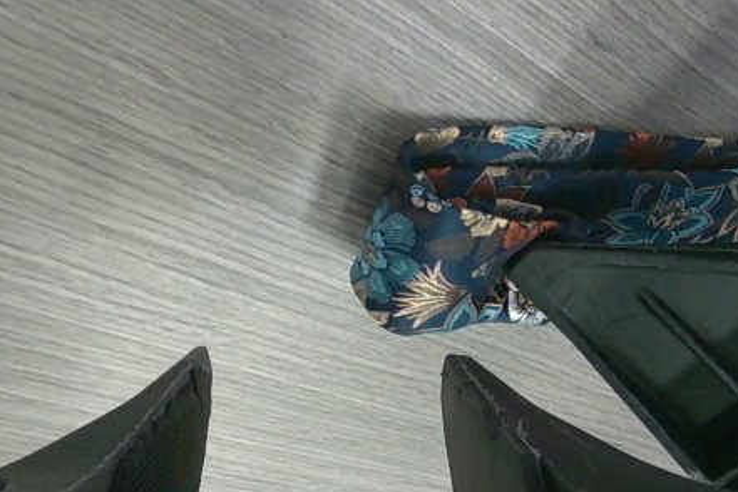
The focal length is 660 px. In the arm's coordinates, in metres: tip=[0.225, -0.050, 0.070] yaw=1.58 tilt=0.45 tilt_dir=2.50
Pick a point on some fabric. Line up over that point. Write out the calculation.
Fabric: at (474, 194)
Going straight down, the gripper lands at: (279, 247)
Offset right in the picture ≈ 0.057 m
Offset up in the picture ≈ 0.015 m
Picture right, in the arm's axes = (cos(yaw), sin(yaw)) = (cos(1.58), sin(1.58)) = (-0.009, 1.000)
Picture up, in the arm's axes = (-sin(yaw), cos(yaw)) = (-1.000, -0.009)
Move = offset right * picture right + offset up * picture up = 0.057 * (-0.009, 1.000) + 0.015 * (-1.000, -0.009) = (-0.016, 0.057) m
New position = tip + move = (0.225, -0.050) + (-0.016, 0.057) = (0.209, 0.007) m
Distance to move = sqrt((-0.016)^2 + 0.057^2) = 0.059 m
Lined up already (within 0.02 m)? 0.059 >= 0.02, so no
